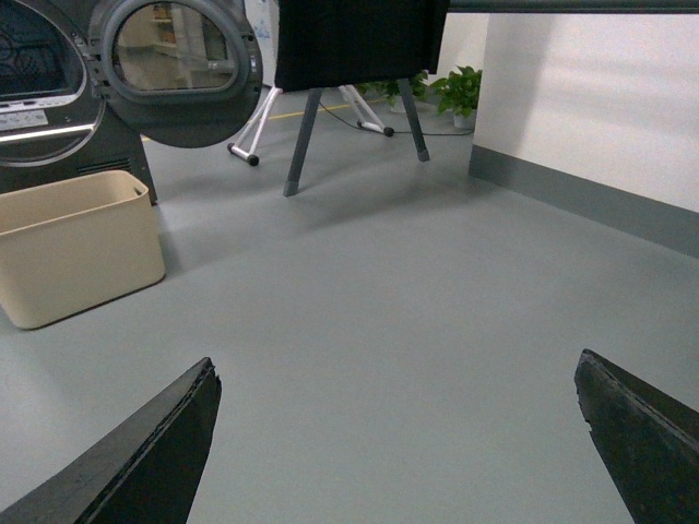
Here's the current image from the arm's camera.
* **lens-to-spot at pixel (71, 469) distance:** 0.066 metres
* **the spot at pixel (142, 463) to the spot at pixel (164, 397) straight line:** 0.014 metres
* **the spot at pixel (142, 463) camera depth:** 0.070 metres
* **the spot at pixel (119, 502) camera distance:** 0.065 metres
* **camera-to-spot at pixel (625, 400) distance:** 0.082 metres
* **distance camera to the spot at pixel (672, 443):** 0.072 metres
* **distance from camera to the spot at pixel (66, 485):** 0.064 metres
